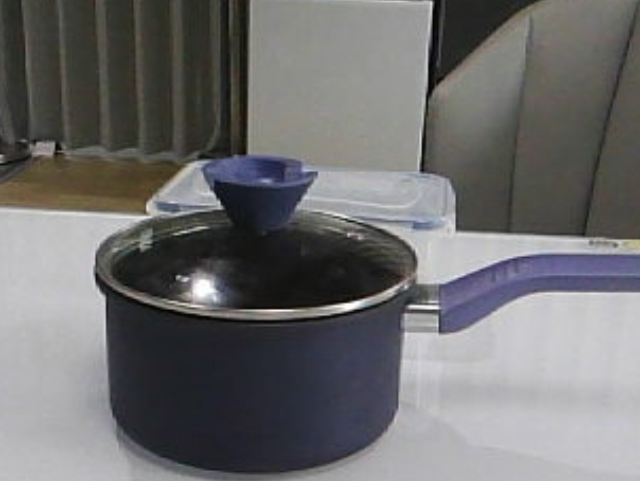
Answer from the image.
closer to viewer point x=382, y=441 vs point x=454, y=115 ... Point x=382, y=441.
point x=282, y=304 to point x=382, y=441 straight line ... 0.11 m.
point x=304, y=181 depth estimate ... 0.54 m.
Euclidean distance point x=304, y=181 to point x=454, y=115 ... 1.07 m.
